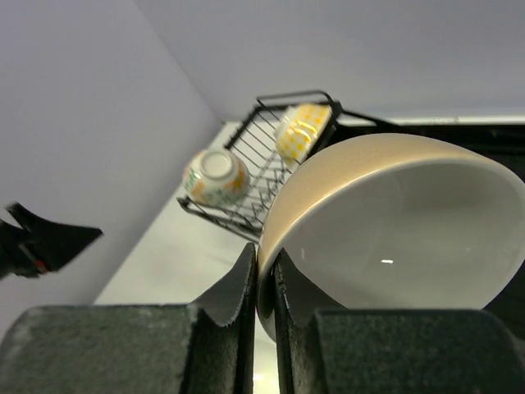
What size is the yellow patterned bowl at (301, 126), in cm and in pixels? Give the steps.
True size ≈ 9.6 cm
Edges: (281, 157), (315, 104)
Size in pixels = √((315 - 281)² + (157 - 104)²) = 63 px
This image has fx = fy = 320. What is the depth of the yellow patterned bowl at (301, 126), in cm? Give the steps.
Distance = focal length · true size / size in pixels = 320 · 9.6 / 63 = 48.8 cm
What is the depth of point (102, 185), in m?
0.82
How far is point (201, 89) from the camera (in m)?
0.98
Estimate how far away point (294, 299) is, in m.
0.08
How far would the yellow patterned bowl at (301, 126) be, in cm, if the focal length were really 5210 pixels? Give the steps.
Distance = focal length · true size / size in pixels = 5210 · 9.6 / 63 = 793.9 cm
